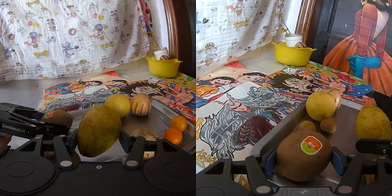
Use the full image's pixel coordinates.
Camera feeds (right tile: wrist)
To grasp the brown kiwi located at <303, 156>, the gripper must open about 0.06 m.
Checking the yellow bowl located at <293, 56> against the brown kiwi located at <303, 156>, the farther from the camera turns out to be the yellow bowl.
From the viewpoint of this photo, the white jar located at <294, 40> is 0.56 m away.
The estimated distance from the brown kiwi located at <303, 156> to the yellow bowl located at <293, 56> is 0.55 m.
